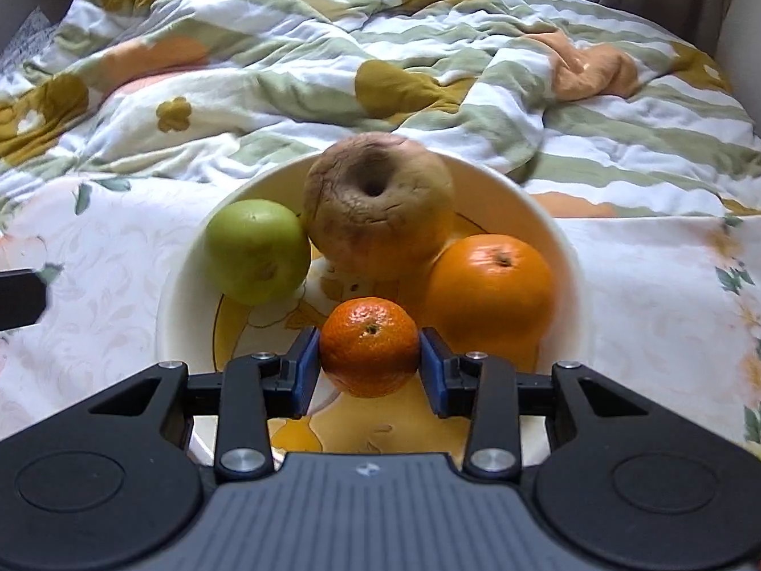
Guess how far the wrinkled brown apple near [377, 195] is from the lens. 18.5 centimetres
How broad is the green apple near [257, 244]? 4.9 centimetres
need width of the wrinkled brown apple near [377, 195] 6.7 centimetres
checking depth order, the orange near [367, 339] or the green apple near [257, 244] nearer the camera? The orange
